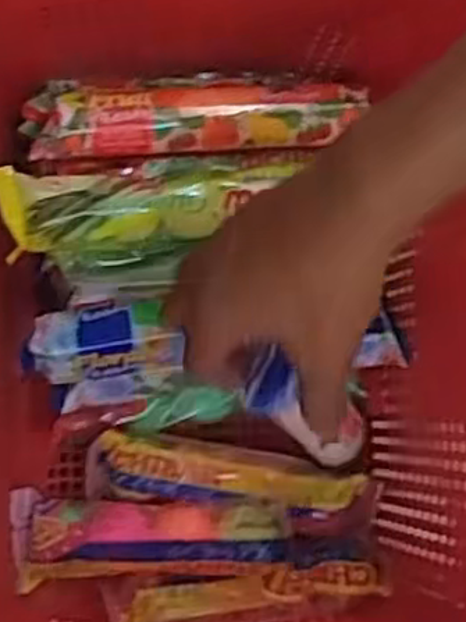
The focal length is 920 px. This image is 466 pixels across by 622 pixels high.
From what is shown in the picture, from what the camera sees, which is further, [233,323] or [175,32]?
[175,32]

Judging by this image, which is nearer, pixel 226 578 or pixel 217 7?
pixel 217 7

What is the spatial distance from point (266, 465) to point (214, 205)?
18.0 cm

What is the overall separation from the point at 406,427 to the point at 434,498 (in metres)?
0.050

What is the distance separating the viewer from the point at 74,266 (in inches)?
20.88

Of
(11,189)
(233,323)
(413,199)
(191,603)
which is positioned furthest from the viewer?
(191,603)

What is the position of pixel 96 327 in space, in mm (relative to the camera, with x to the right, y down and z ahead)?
(-80, 10, 540)

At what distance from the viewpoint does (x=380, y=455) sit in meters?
0.617

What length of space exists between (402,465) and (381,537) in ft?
0.165

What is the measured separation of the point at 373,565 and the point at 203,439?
0.420 ft

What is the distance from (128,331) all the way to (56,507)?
0.425 ft

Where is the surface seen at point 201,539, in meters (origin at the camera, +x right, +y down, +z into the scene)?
(-0.020, 0.133, 0.561)

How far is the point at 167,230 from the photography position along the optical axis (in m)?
0.515

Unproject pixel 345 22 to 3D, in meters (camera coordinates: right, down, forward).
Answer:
(0.065, -0.166, 0.526)

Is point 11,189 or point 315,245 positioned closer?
point 315,245

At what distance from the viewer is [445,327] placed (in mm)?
521

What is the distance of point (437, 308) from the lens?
1.739 feet

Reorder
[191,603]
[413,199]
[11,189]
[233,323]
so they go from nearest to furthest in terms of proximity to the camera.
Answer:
1. [413,199]
2. [233,323]
3. [11,189]
4. [191,603]

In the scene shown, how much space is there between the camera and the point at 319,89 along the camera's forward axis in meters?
0.539

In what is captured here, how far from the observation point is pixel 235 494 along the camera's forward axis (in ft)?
1.903

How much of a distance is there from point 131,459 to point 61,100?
22.3cm

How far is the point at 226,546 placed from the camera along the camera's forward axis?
1.842ft

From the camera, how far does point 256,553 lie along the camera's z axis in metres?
0.559
